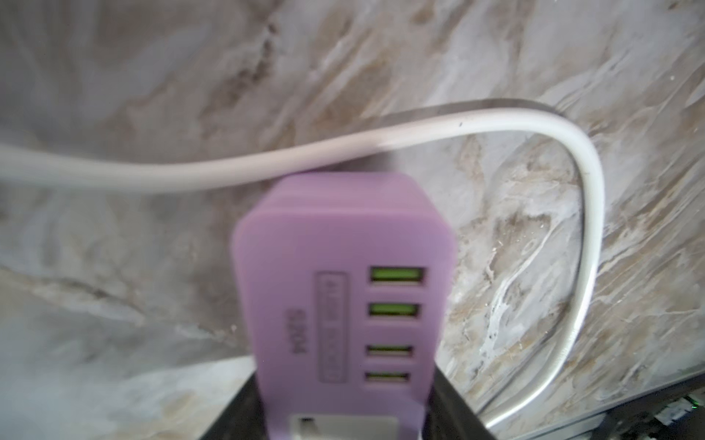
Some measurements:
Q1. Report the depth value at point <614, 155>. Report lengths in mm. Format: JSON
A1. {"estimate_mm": 114}

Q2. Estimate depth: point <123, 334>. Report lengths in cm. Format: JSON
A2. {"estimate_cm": 8.3}

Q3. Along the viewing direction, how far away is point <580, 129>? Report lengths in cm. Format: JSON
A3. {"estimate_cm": 10.2}

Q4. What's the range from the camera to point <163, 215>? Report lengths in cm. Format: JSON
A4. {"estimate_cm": 7.2}

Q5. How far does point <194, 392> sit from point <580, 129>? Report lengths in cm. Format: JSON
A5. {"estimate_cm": 18.8}

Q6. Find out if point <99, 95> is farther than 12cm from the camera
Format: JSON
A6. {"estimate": false}

